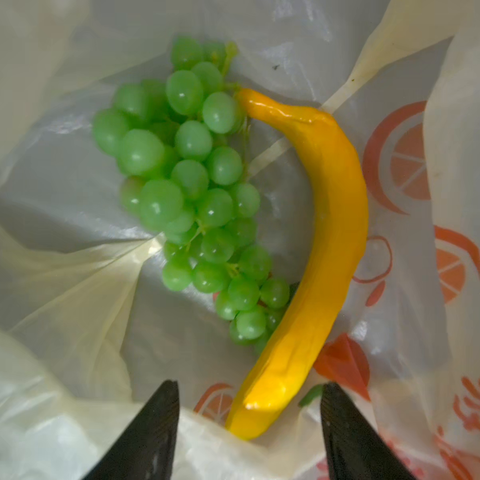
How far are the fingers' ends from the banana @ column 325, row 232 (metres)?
About 0.09 m from the banana @ column 325, row 232.

